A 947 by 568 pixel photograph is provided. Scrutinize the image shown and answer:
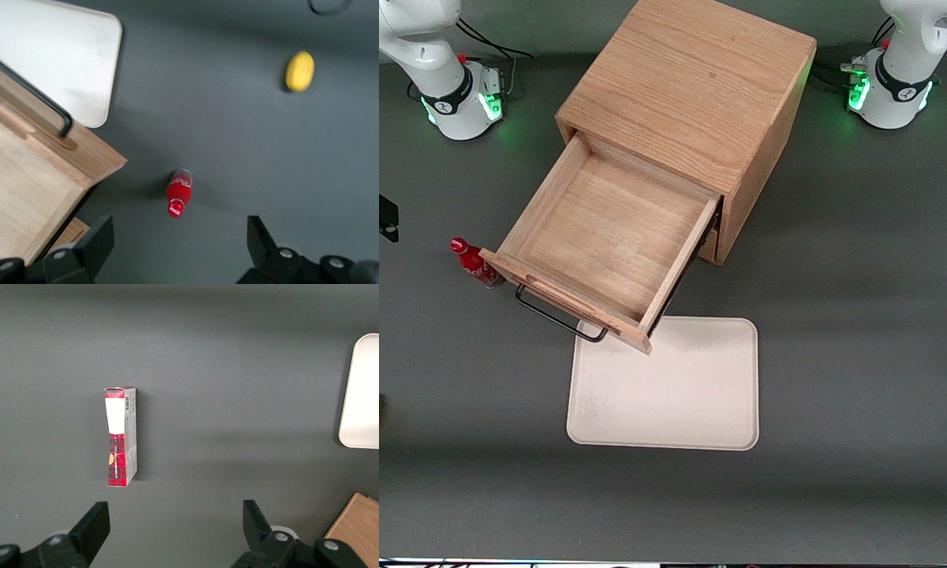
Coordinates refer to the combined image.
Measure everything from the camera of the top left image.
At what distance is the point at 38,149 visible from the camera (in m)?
0.263

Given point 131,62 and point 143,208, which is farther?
point 143,208

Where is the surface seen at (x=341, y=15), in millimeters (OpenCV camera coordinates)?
(354, -301, 537)

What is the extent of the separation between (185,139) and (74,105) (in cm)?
29.1

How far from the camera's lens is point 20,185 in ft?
1.072

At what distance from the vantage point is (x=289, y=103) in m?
0.566

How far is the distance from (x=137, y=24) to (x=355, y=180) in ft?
2.234

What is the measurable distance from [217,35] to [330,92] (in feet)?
1.034

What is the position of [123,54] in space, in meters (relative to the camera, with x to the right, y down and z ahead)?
(-0.166, -0.212, 0.549)

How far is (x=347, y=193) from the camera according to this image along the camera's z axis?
23.63 inches

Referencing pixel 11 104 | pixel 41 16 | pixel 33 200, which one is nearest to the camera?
pixel 11 104

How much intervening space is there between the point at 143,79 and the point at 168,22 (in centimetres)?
14.8

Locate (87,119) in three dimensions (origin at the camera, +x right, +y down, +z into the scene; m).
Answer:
(-0.263, -0.057, 0.571)

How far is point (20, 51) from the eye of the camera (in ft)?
1.792

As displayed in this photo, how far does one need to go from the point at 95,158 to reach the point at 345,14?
0.635 meters

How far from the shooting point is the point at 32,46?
21.45 inches

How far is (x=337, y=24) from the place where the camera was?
1.770ft

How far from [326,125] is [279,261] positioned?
1.902 feet

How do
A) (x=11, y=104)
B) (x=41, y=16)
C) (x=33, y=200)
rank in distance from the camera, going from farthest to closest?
(x=41, y=16), (x=33, y=200), (x=11, y=104)

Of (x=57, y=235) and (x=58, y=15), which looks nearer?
(x=57, y=235)

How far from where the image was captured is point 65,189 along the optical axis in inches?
12.70

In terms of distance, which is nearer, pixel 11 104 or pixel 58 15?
pixel 11 104

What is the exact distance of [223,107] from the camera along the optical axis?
568 millimetres
